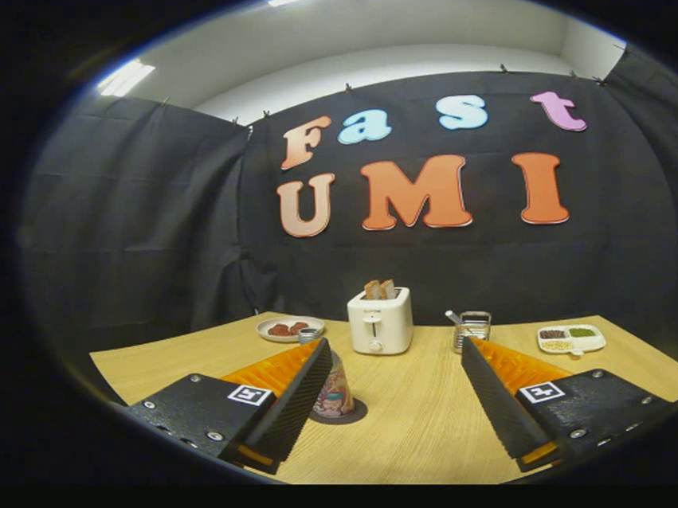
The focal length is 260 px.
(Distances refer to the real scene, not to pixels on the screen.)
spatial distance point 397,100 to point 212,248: 97.9 cm
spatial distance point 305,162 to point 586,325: 112.9 cm
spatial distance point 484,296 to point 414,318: 24.4 cm
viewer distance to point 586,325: 39.0 cm
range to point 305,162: 98.4 cm
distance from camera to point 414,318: 81.7 cm
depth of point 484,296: 70.3 cm
